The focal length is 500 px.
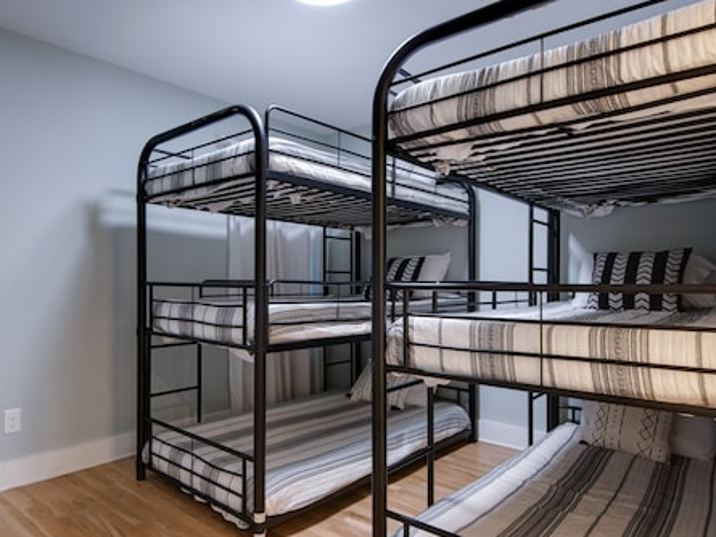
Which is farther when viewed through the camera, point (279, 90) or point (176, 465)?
point (279, 90)

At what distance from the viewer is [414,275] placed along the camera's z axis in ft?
11.2

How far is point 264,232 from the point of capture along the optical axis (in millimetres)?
1905

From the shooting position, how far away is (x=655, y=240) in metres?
2.75

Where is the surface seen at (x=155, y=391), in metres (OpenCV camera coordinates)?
(-1.19, 0.72, 2.78)

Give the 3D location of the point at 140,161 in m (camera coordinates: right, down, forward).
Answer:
(-1.10, -0.54, 2.43)

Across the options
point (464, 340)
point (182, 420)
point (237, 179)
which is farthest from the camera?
point (182, 420)

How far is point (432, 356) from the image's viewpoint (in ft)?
4.69

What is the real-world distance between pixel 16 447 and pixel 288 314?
1.50m

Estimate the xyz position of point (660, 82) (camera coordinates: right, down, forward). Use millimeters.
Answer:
(576, -357, 1060)

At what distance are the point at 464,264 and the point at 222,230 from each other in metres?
1.60

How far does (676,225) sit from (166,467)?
9.01 ft

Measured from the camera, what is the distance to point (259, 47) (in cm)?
247

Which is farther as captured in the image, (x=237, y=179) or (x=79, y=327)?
(x=79, y=327)

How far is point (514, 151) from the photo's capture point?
1585 millimetres

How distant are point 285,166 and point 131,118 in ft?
4.32

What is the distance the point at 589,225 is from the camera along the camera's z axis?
2951 millimetres

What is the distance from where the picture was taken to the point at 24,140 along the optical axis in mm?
2279

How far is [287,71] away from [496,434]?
2489 millimetres

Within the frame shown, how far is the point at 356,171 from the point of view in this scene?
2.36 m

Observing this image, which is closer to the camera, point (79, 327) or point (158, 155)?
point (79, 327)

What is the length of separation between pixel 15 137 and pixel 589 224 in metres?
3.02

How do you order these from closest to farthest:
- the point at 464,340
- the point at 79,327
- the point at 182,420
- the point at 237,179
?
1. the point at 464,340
2. the point at 237,179
3. the point at 79,327
4. the point at 182,420
